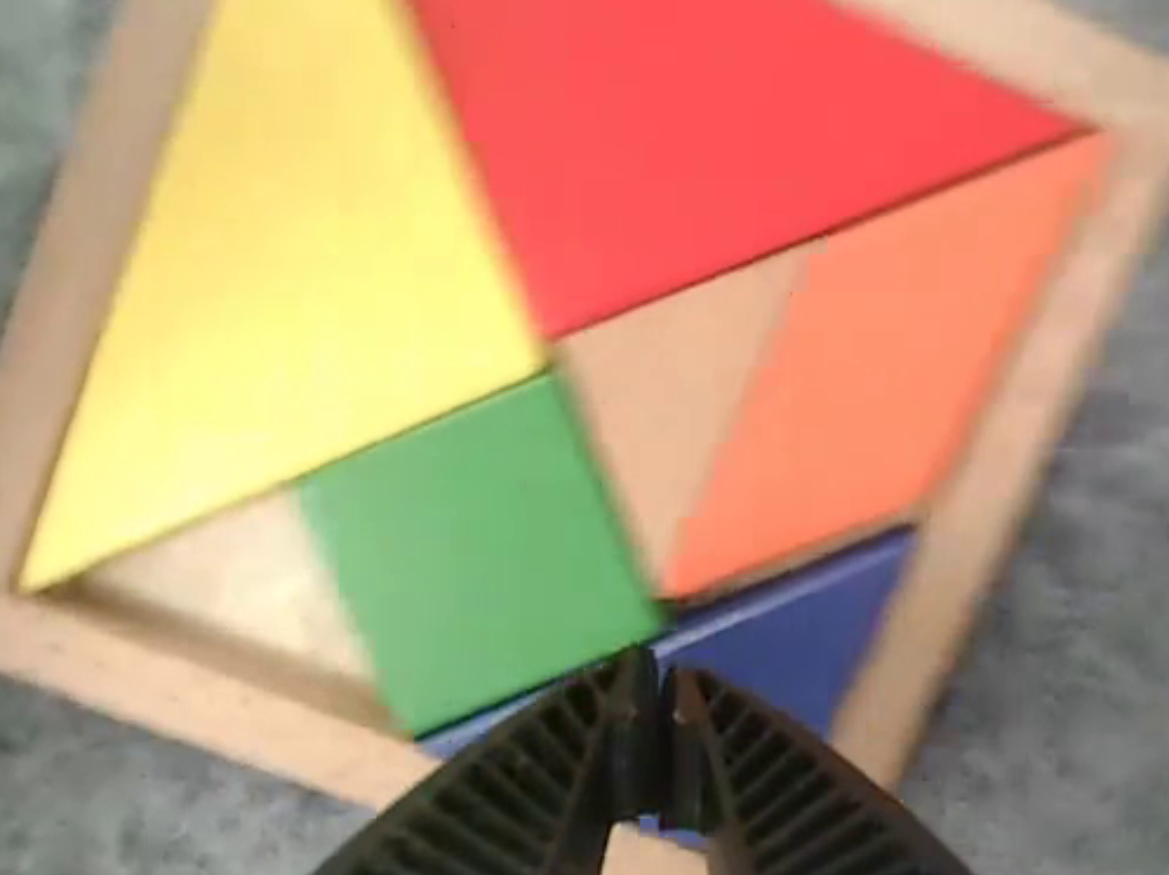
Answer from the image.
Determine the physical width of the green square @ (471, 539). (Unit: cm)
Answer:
3.5
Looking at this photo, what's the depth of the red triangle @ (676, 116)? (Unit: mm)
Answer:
127
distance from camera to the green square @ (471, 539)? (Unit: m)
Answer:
0.135
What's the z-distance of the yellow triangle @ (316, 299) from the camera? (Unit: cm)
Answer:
12.9
